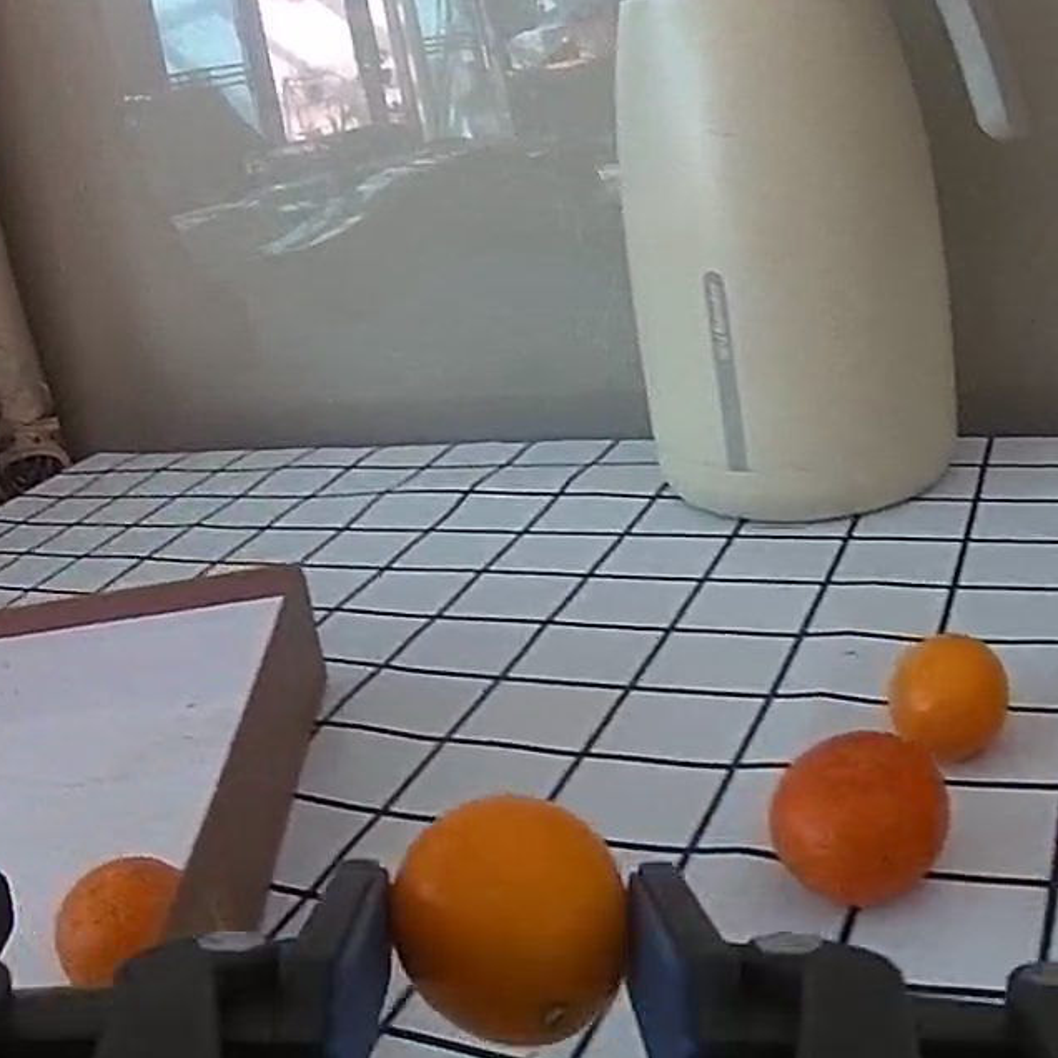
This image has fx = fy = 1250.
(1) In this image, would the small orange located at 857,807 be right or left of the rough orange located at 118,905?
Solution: Right
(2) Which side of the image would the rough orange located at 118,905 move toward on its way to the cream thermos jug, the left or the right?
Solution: Right
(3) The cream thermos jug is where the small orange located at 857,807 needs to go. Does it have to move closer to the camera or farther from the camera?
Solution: Farther
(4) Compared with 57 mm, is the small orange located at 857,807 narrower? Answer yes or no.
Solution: Yes
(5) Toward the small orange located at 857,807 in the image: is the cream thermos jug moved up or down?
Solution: Down
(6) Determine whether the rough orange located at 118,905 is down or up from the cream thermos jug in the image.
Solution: Down
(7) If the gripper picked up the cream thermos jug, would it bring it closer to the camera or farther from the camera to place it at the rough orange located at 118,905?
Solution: Closer
